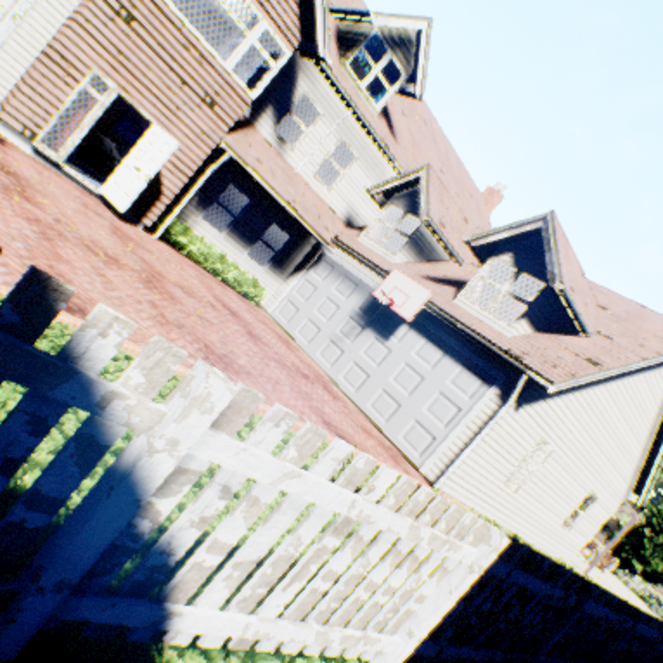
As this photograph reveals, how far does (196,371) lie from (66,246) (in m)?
7.68

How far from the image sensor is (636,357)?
44.6 feet

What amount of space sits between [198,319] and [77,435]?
889cm

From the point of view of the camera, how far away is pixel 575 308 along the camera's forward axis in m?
13.3

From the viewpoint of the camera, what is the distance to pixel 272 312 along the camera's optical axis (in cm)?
1949

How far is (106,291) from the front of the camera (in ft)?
26.0

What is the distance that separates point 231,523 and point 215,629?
633 mm

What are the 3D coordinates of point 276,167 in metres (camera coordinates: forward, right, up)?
(17.19, -1.68, 5.00)

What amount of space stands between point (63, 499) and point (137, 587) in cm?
62

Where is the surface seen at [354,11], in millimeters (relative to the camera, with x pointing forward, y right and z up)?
(17216, 701, 9707)

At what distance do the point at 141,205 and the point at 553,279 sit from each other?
35.3 ft

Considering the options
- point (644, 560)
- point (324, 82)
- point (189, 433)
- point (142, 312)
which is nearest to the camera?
point (189, 433)

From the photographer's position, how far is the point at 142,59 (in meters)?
13.6

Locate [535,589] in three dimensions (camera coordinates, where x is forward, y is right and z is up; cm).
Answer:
(460, 174, -220)

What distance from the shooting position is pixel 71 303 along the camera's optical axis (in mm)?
6552

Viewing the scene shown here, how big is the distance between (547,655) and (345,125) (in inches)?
639

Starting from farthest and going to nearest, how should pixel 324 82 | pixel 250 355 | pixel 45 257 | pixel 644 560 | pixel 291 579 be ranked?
pixel 644 560 > pixel 324 82 > pixel 250 355 > pixel 45 257 > pixel 291 579

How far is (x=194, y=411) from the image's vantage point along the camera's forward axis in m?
1.86

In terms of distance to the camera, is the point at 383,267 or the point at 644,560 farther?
the point at 644,560

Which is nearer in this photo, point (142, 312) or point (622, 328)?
point (142, 312)

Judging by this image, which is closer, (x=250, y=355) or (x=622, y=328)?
(x=250, y=355)

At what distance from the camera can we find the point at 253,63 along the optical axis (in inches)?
604

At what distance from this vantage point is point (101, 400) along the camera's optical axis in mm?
1726
